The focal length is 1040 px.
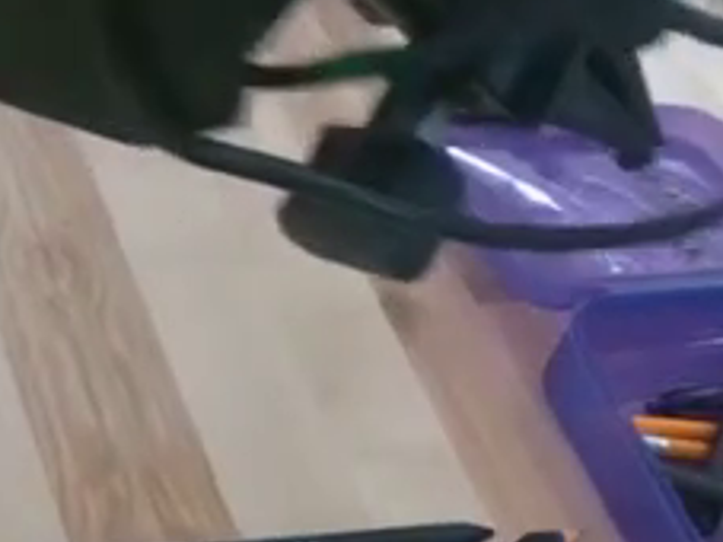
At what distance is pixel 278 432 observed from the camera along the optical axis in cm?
35.6

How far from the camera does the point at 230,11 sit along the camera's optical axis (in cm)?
19.8

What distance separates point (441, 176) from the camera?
0.275 meters

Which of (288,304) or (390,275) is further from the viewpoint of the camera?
(288,304)

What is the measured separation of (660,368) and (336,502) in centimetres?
17.0

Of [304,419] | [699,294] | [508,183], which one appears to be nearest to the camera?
[304,419]

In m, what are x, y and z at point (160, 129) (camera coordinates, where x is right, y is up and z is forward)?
(-0.037, 0.026, 0.217)

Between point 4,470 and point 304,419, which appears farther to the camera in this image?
point 304,419

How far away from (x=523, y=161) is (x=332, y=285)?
0.146 m

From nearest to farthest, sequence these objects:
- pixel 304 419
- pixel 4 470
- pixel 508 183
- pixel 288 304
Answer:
pixel 4 470, pixel 304 419, pixel 288 304, pixel 508 183

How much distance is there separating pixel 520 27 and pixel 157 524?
17.7 cm

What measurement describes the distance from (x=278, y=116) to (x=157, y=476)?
0.630 ft

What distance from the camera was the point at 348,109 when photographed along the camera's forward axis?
49.2 cm

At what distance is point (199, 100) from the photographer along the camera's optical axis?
0.691 feet

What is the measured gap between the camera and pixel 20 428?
32.8 cm

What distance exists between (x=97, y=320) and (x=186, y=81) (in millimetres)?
174

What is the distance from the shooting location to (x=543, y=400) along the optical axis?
40.7cm

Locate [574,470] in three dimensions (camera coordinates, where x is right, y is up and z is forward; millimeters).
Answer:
(81, -76, 387)

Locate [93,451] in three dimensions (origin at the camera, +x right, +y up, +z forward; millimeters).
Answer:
(-78, -55, 330)

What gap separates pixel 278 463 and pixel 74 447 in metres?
0.061

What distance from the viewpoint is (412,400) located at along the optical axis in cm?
38.5

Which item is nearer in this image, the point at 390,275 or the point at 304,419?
the point at 390,275

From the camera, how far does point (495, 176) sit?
49.3 centimetres
